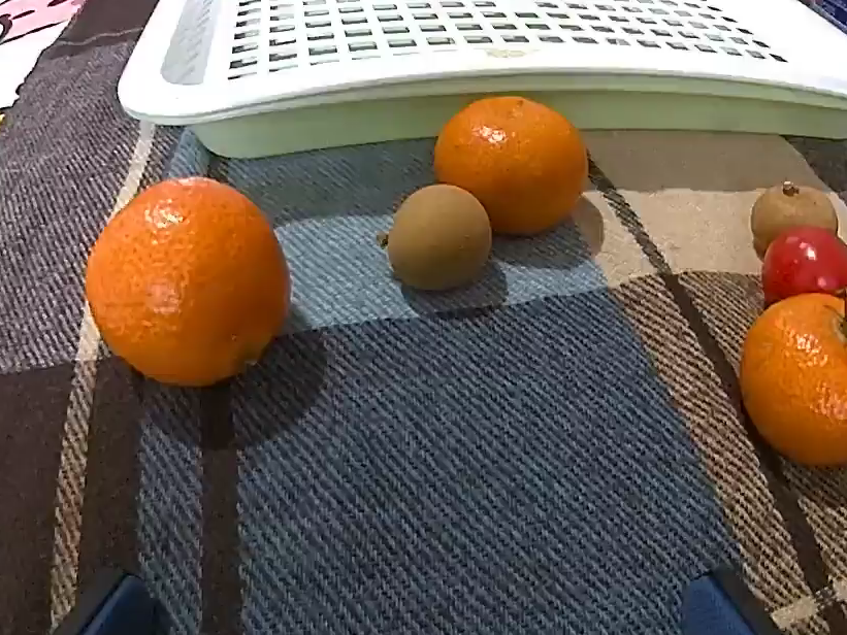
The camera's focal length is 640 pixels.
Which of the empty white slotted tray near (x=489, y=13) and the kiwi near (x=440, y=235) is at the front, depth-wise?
kiwi
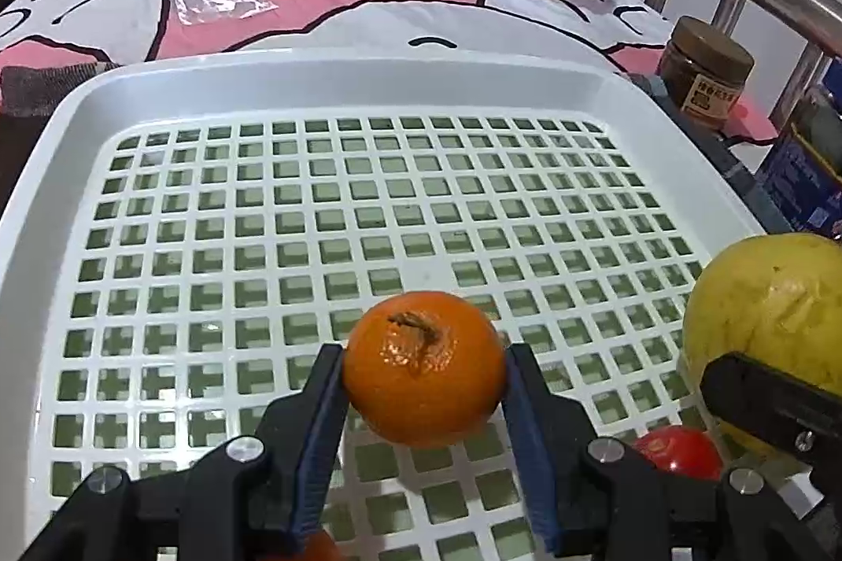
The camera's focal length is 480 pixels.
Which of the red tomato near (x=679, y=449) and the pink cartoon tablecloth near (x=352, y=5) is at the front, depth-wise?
red tomato
